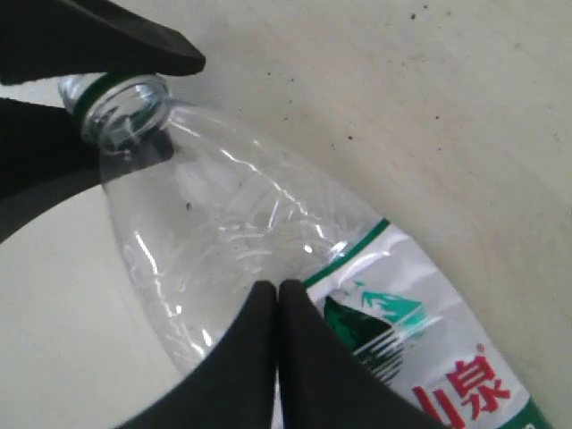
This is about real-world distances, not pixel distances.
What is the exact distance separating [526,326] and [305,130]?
7.8 centimetres

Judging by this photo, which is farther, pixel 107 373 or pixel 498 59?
pixel 107 373

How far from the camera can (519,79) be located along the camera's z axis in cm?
10.3

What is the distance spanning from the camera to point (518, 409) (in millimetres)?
112

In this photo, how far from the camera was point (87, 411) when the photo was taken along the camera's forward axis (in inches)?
7.77

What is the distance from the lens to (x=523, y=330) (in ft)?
0.363

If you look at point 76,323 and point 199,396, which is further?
point 76,323

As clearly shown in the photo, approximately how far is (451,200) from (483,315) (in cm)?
3.1

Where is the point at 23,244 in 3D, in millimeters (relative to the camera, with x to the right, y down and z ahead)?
(-119, 22, 203)

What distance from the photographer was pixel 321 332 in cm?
8.8

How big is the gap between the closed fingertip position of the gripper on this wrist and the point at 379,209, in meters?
0.039

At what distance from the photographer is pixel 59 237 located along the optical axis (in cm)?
19.3

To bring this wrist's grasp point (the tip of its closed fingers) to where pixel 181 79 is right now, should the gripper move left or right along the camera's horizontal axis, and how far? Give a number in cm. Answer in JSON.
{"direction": "left", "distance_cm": 3.4}

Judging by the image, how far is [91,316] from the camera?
0.616 feet

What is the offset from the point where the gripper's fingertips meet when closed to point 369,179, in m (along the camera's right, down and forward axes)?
(0.024, -0.037, 0.004)

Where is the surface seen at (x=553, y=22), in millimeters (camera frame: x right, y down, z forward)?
(59, -38, 98)

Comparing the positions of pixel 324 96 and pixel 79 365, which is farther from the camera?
pixel 79 365

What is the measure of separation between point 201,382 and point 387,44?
92 mm

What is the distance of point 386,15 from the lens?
115mm

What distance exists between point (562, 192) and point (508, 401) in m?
0.054

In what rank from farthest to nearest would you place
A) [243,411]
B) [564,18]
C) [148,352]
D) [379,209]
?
[148,352] → [379,209] → [564,18] → [243,411]

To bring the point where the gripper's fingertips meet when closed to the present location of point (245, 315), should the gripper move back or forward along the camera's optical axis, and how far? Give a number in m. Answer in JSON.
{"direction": "back", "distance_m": 0.024}

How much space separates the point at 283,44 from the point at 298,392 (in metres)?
0.097

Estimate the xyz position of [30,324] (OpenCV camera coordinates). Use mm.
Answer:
(-118, 60, 207)

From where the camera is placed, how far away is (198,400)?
65 mm

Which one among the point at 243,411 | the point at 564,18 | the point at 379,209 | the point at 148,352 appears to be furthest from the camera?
the point at 148,352

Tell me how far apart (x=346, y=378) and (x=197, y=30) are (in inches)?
4.56
